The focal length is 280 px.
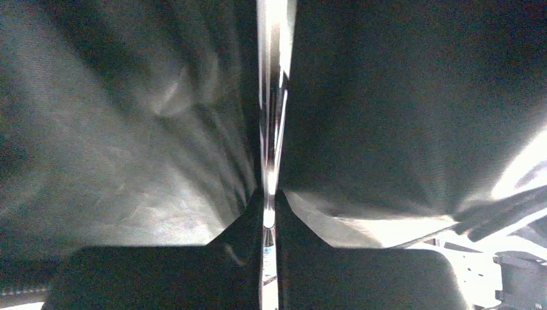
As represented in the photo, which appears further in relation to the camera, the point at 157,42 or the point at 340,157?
the point at 340,157

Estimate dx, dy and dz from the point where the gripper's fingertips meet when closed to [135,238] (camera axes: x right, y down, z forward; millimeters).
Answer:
(-76, 27, 6)

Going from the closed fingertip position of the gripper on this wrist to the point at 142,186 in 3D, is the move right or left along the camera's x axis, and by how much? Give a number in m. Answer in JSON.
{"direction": "left", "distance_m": 0.066}

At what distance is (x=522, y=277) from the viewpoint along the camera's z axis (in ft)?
1.206

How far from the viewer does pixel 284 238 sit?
3.24 inches

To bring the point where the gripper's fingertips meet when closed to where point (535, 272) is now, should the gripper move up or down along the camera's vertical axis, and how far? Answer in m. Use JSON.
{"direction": "down", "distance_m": 0.133}

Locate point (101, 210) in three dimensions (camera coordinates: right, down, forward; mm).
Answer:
(-86, 26, 136)

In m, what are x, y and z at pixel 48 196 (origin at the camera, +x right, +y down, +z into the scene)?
(-0.097, 0.017, 0.117)

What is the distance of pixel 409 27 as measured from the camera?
0.351 ft

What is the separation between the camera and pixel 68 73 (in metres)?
0.101

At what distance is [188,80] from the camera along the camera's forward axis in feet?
0.403

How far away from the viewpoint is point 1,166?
0.100 metres

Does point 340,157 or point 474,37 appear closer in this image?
point 474,37

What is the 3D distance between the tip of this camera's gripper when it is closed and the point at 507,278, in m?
0.415

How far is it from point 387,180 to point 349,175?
0.065ft

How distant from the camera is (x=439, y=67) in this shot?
115 millimetres

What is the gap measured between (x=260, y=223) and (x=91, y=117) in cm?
8.3

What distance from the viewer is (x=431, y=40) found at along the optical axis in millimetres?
109

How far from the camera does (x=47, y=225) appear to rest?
12.1 cm

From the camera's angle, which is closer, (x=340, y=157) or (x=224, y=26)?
(x=224, y=26)

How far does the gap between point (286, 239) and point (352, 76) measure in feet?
0.252

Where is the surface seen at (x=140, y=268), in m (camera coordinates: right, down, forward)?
(-0.016, 0.013, 0.032)

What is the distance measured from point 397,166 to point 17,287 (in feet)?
0.590

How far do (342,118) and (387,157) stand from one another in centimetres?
3.2

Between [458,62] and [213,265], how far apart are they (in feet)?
0.416
